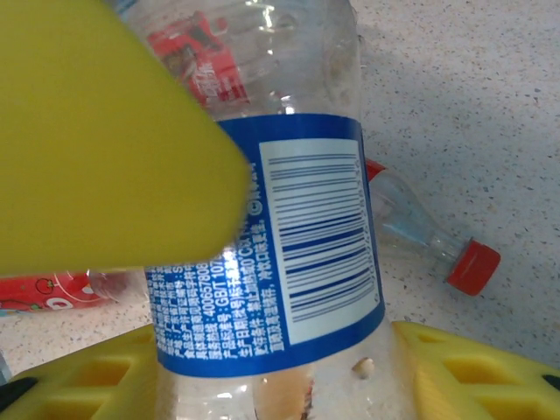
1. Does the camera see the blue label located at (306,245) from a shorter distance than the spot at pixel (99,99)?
no
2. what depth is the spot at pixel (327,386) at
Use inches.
I'd say 2.5 inches.
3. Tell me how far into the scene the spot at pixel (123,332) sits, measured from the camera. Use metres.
I'd estimate 0.269 metres.
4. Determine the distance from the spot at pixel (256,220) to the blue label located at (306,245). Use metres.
Around 0.011 metres, point to point.
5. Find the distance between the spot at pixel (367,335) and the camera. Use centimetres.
Roughly 7.0 centimetres from the viewpoint.
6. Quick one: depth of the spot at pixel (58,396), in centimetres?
About 5.8 centimetres.
